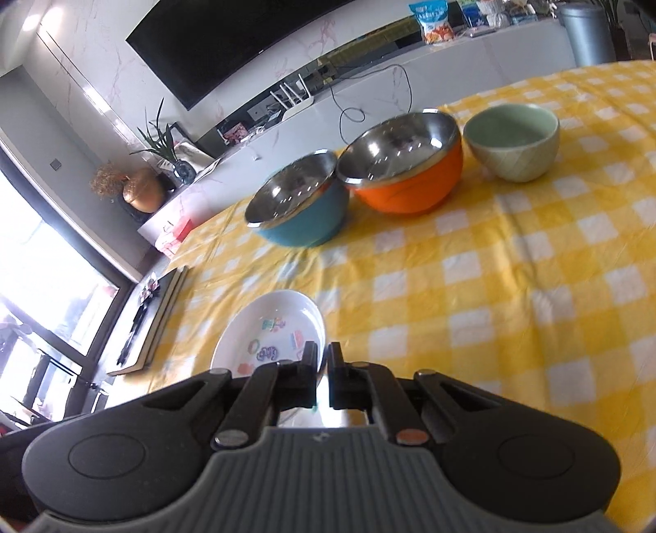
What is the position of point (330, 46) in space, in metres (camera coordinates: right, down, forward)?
(0.040, -1.187, 1.268)

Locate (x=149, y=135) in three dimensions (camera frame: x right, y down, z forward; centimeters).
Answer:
(-113.8, -92.4, 162.4)

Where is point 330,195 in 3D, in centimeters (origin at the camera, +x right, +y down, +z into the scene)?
(0.7, -7.7, 28.9)

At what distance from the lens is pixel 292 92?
1436mm

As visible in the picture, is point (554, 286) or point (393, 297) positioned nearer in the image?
point (554, 286)

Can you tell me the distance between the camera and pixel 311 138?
4.716ft

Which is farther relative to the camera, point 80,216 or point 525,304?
point 80,216

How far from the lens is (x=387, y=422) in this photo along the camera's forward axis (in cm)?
6.2

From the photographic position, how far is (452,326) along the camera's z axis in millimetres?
196

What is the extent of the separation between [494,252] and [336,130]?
1.37 metres

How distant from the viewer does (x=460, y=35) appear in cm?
100.9

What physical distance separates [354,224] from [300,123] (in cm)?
127.4

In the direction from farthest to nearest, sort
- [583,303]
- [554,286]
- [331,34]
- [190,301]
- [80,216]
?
[80,216] → [331,34] → [190,301] → [554,286] → [583,303]

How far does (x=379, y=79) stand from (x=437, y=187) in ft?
4.09

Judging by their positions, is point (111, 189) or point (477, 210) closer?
point (477, 210)

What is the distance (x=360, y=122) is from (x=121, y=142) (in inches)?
68.74

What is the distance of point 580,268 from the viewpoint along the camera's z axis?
0.16 m

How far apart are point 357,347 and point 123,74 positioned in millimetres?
2213

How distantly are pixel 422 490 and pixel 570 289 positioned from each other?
0.19 m

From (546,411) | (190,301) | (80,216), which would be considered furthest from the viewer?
(80,216)

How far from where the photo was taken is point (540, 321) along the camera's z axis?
0.515 ft

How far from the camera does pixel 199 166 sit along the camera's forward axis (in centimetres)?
178.8

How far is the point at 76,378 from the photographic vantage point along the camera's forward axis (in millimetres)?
1499
